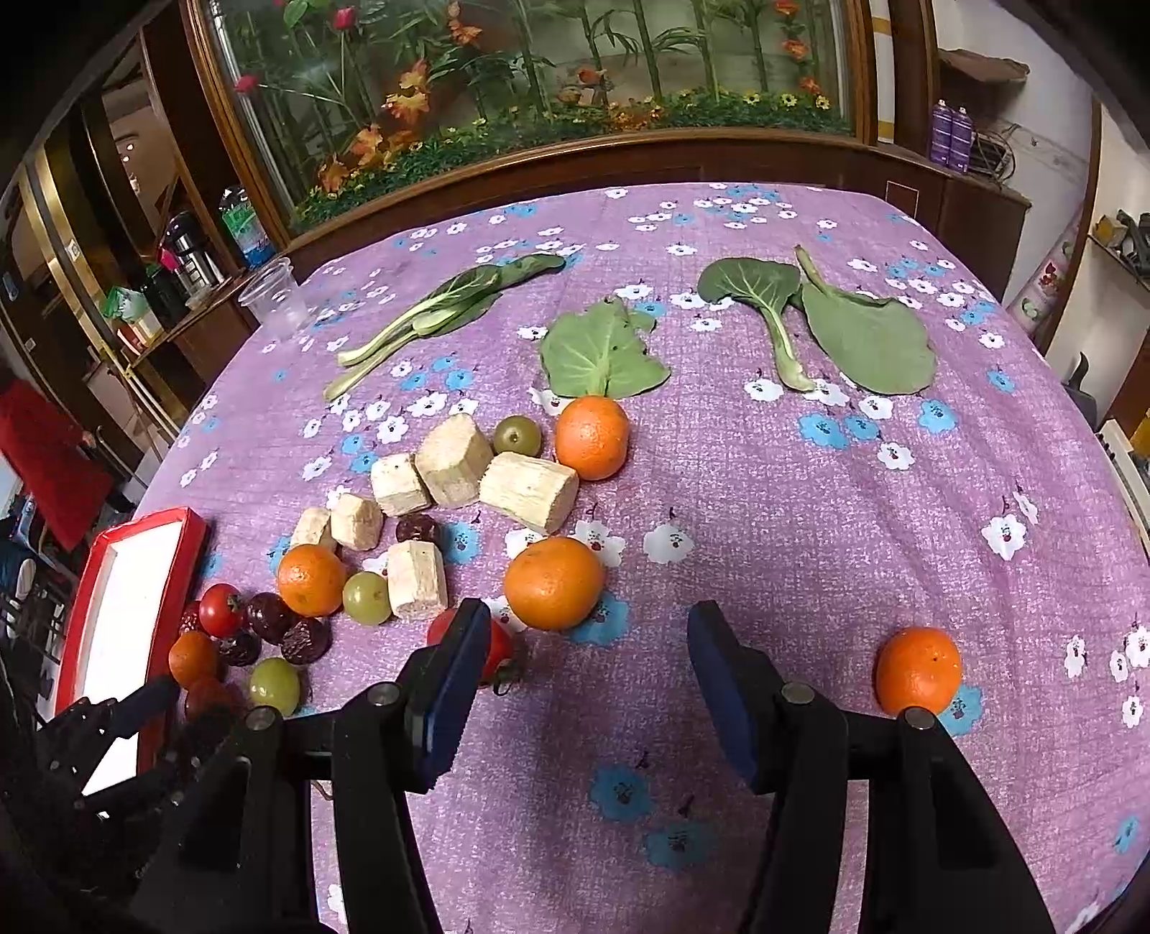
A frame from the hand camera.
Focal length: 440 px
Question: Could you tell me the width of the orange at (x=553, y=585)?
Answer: 35 mm

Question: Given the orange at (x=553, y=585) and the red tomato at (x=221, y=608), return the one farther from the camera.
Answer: the red tomato

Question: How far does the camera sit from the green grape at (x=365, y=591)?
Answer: 167 mm

